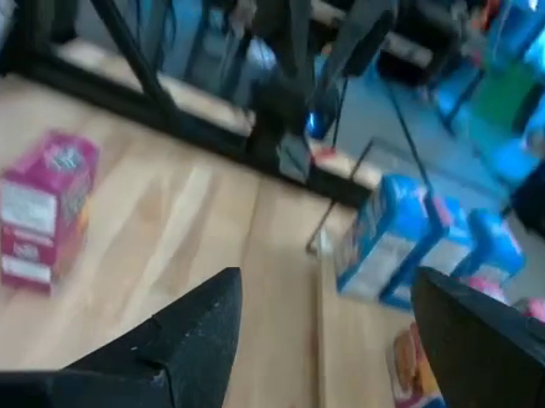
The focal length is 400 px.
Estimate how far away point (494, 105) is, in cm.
417.1
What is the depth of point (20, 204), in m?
0.29
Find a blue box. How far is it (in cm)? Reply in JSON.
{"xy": [445, 246], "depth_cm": 40.1}
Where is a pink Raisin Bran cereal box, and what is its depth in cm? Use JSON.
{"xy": [46, 183], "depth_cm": 28.2}
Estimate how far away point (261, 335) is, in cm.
41.6
